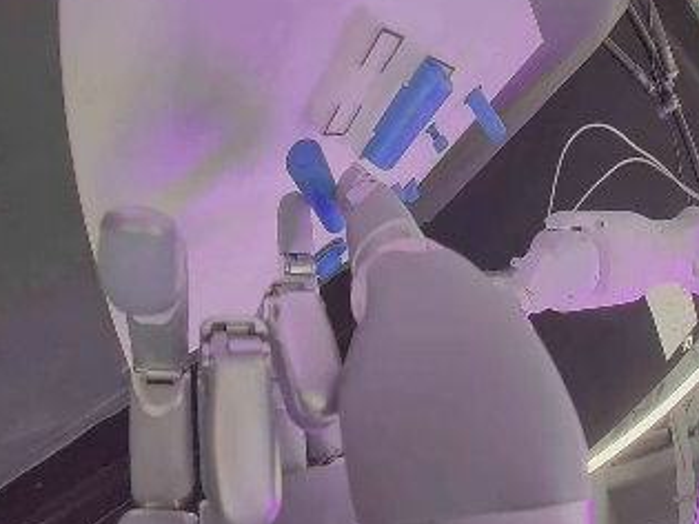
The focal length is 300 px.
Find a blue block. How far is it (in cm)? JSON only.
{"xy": [413, 107], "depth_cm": 14.4}
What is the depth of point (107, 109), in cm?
6.8
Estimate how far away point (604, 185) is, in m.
0.558
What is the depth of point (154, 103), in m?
0.079
